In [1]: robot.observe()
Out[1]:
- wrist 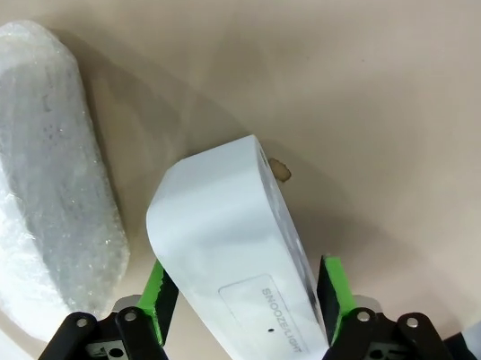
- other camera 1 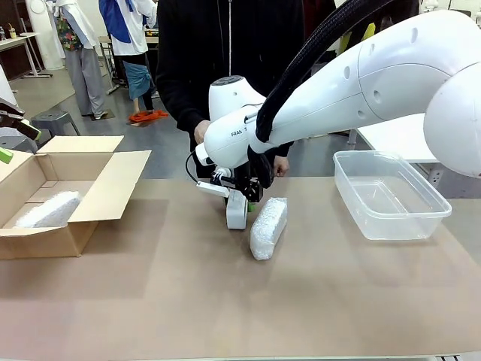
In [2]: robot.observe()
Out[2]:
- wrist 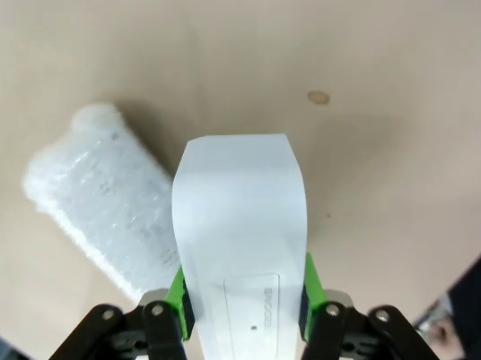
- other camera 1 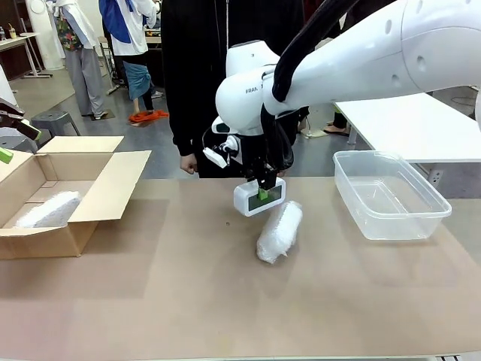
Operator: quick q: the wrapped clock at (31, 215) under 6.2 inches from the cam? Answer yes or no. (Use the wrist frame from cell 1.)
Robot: yes
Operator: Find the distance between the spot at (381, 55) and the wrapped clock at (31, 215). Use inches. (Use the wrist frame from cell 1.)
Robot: Straight line: 6.9 inches.
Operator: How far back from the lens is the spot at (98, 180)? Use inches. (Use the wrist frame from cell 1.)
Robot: Maybe 6.3 inches.
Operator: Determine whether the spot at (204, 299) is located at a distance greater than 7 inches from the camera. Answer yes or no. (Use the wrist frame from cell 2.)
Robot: no
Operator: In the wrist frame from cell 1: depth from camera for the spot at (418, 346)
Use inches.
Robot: Looks like 3.0 inches.
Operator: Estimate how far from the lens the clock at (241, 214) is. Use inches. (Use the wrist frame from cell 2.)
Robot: Depth: 3.9 inches.
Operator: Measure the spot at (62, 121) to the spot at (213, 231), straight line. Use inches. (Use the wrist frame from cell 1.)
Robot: Roughly 3.4 inches in a straight line.
